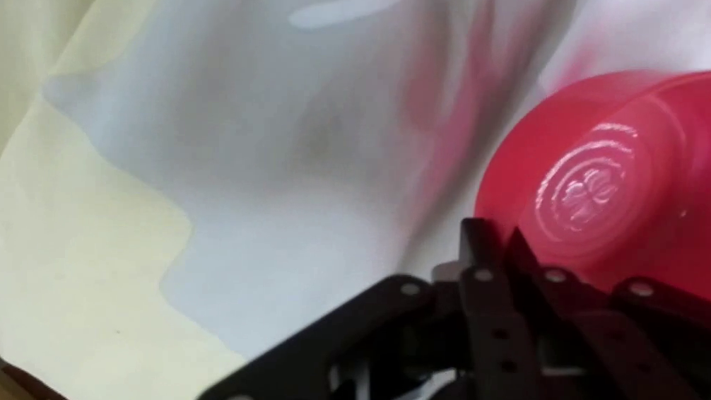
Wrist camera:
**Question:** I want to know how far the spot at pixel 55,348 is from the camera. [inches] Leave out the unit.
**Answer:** 8.1

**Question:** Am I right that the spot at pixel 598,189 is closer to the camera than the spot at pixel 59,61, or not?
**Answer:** No.

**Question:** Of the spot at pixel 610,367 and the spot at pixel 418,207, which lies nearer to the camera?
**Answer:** spot at pixel 610,367

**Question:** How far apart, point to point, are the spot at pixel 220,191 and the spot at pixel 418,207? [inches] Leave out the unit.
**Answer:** 2.8

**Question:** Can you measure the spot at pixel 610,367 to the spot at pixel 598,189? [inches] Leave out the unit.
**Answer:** 4.7

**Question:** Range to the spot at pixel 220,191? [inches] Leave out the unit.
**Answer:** 6.4

